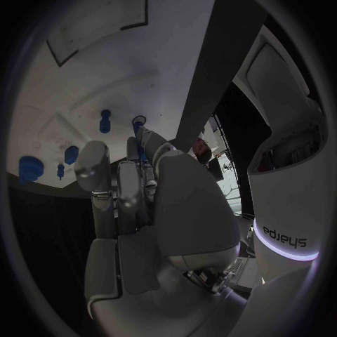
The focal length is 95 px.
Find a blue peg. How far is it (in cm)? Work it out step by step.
Position in the image: (106, 121)
Edge pixels: (104, 109), (104, 133)
Span in the image = 133 - 109 = 24 px
Physical span ~ 2.4 cm
Depth = focal length * physical span / span in the image = 95 * 2.4 / 24 = 9.5 cm
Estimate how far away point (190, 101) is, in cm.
14.9
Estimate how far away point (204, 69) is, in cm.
9.7
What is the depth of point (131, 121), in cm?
13.0
